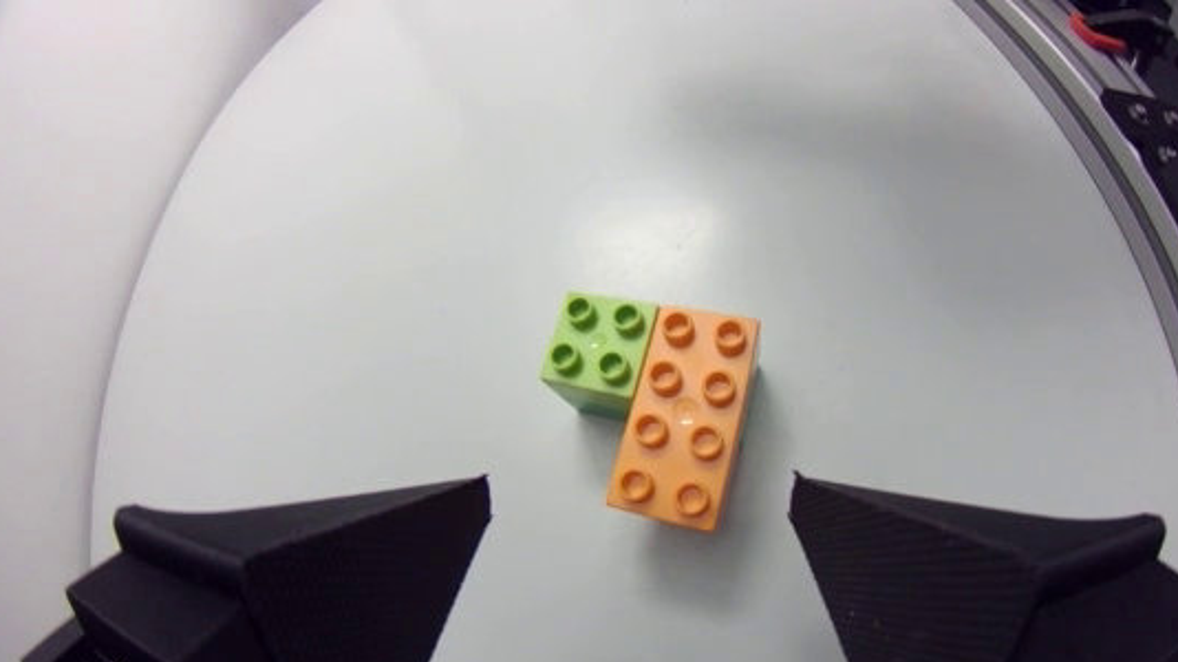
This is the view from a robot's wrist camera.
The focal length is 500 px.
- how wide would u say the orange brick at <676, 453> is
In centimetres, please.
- 3.1 centimetres or so.
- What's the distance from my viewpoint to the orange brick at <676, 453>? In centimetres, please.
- That's 13.6 centimetres.
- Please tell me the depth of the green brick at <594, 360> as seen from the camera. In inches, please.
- Maybe 6.0 inches.
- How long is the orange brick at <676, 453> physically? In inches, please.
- Somewhere around 2.4 inches.
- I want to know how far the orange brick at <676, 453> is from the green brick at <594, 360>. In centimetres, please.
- It's about 3.8 centimetres.
